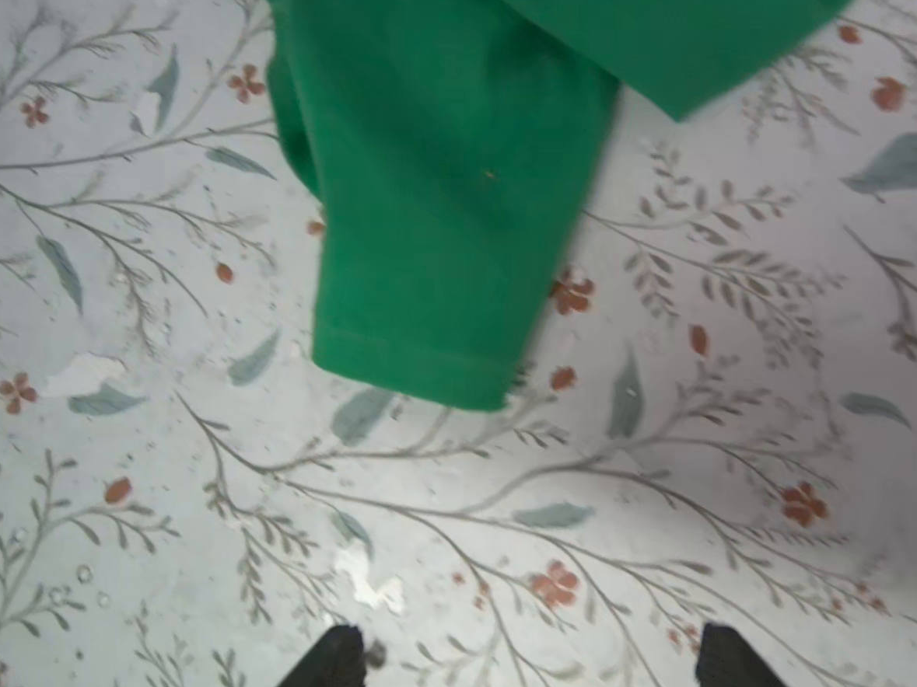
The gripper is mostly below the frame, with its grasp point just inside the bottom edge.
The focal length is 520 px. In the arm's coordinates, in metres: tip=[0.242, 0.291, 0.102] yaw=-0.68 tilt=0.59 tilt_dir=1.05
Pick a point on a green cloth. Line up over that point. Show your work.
Green cloth: pixel (468, 26)
Where the gripper would land: (554, 543)
Gap right in the picture ≈ -0.025 m
Gap up in the picture ≈ 0.160 m
Picture right, in the arm's axes = (cos(yaw), sin(yaw)) = (cos(-0.68), sin(-0.68)) = (0.778, -0.629)
Picture up, in the arm's axes = (-sin(yaw), cos(yaw)) = (0.629, 0.778)
Move = gap right · picture right + gap up · picture up = -0.025 · (0.778, -0.629) + 0.160 · (0.629, 0.778) = (0.081, 0.140) m
New position = tip + move = (0.242, 0.291) + (0.081, 0.140) = (0.323, 0.431) m
Distance to move = √(0.081² + 0.140²) = 0.162 m
Lined up to begin with (within 0.02 m)? 0.162 ≥ 0.02, so no
